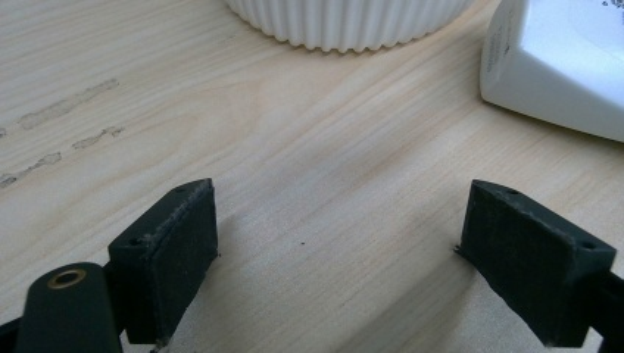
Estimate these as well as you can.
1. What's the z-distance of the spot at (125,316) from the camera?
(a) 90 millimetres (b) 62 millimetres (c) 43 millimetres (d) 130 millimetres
b
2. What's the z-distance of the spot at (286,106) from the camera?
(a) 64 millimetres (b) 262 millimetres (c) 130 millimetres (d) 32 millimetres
c
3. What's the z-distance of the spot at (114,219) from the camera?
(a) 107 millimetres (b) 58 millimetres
a
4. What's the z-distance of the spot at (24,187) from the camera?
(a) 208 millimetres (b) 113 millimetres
b
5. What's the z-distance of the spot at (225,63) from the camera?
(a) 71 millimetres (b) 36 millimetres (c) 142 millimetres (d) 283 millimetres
c
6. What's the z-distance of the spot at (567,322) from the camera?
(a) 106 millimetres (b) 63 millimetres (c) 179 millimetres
b
